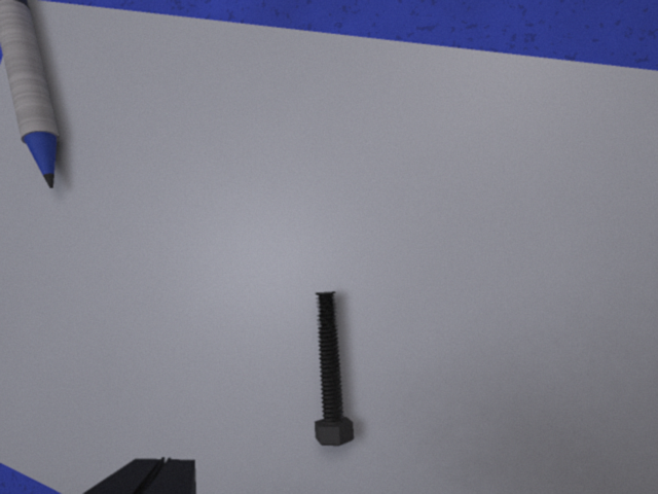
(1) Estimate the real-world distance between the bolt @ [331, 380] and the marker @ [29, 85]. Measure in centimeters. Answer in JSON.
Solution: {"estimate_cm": 23.4}
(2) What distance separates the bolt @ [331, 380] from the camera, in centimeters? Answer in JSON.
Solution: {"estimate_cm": 20.0}
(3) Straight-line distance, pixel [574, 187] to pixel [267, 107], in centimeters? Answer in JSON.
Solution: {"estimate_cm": 14.9}
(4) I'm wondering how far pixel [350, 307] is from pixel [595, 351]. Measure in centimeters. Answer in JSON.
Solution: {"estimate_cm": 10.4}
